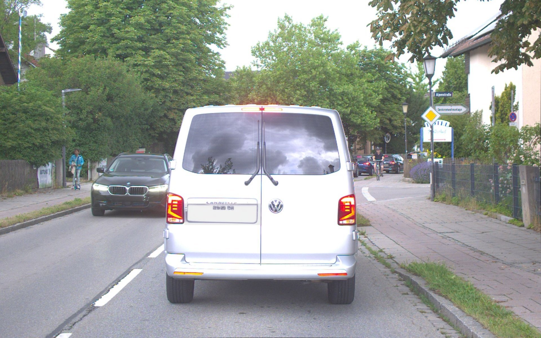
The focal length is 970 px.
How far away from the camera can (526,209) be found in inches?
743

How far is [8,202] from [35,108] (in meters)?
6.81

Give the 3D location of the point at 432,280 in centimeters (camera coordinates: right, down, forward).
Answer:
(179, 125, 1055)

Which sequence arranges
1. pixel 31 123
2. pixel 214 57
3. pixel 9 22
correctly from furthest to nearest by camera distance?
pixel 214 57, pixel 9 22, pixel 31 123

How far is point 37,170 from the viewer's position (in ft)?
106

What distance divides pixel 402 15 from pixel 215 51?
49852mm

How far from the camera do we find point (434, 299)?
32.0 feet

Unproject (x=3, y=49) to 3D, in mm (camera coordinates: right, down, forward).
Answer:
(-14731, -6389, 53695)

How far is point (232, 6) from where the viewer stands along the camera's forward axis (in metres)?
62.7

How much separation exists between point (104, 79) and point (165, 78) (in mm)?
11653

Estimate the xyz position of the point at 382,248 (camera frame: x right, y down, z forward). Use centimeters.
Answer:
(181, 131, 1542)

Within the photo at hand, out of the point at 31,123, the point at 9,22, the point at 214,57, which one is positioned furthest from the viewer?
the point at 214,57

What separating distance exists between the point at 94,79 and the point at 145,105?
23.6 ft

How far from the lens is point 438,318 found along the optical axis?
894 centimetres

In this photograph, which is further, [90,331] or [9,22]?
[9,22]

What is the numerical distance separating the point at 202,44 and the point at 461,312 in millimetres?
52355

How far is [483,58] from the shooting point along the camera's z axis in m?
52.9

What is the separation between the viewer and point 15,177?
29.4 metres

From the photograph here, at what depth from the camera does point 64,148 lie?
3301 centimetres

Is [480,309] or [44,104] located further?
[44,104]

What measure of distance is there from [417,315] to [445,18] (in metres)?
4.86

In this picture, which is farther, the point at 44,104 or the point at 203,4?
the point at 203,4

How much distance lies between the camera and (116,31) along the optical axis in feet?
186
